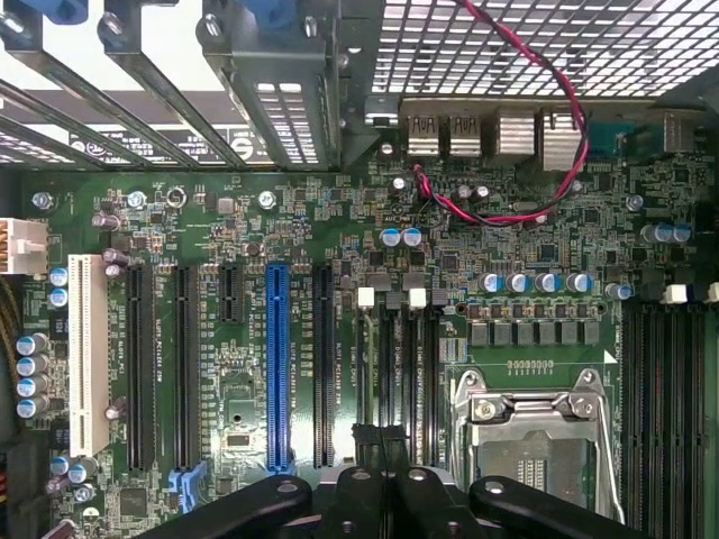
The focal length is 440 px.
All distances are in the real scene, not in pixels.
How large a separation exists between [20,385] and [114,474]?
0.057 m

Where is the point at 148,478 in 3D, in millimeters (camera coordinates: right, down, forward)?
(-98, 95, 204)

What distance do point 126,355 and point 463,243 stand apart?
16.5cm

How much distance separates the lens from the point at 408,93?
169 mm

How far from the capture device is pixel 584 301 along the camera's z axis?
0.690ft

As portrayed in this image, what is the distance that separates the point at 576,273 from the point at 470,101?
0.320 feet

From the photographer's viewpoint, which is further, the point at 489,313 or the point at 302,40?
the point at 489,313

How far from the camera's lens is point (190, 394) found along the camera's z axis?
0.202 m

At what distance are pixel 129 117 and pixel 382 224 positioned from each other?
4.40 inches

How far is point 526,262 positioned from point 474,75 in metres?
0.094

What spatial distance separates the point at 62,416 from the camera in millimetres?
201

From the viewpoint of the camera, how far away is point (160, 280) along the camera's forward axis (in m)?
0.203

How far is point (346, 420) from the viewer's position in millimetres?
207

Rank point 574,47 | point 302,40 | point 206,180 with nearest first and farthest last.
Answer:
point 302,40
point 574,47
point 206,180

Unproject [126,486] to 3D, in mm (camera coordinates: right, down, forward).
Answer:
(-108, 99, 204)

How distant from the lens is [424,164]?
20.6 cm

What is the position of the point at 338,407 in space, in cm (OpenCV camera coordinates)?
(-0.9, 6.2, 20.6)

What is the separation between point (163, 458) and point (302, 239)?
0.121m

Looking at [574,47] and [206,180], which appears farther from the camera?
[206,180]

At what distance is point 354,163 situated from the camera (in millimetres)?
206

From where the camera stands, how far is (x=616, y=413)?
0.694 ft

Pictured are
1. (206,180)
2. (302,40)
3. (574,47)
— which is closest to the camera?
(302,40)
